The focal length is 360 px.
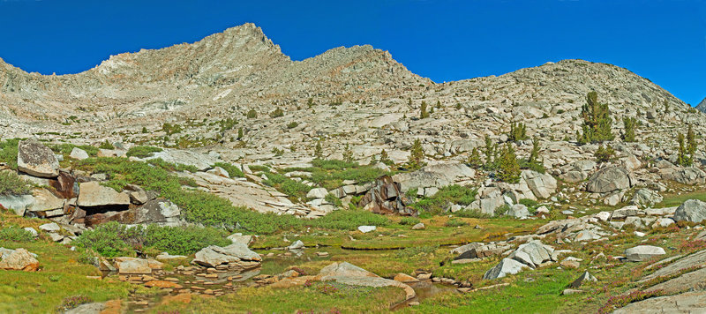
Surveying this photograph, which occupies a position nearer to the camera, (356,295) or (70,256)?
(356,295)

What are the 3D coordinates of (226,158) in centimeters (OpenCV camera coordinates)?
(-2390, 25, 6844)

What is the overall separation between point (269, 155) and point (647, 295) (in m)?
65.3

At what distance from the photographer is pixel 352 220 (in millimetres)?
44156

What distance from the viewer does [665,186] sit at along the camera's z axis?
55.2 metres

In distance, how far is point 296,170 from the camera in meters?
61.6

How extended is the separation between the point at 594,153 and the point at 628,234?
1936 inches

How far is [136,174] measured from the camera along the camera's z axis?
35.3 meters

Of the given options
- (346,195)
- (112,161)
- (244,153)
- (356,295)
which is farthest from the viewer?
(244,153)

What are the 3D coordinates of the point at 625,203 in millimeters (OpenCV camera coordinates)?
(37849, 6441, 50406)

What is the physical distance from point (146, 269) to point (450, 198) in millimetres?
42640

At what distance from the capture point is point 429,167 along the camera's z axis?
200 feet

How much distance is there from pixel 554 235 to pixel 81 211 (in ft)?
129

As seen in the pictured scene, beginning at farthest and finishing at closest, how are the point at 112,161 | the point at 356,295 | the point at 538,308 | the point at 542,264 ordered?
the point at 112,161
the point at 542,264
the point at 356,295
the point at 538,308

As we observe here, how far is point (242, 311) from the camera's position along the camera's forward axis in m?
14.6

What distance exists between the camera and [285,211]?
1698 inches

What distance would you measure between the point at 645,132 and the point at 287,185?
3062 inches

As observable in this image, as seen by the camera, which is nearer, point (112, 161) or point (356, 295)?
point (356, 295)

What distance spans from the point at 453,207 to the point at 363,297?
38343mm

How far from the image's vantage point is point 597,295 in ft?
43.4

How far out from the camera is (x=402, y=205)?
52.8 m

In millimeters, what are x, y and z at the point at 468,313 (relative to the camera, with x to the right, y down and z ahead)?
(4452, 6055, 14016)

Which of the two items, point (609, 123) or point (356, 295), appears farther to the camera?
point (609, 123)
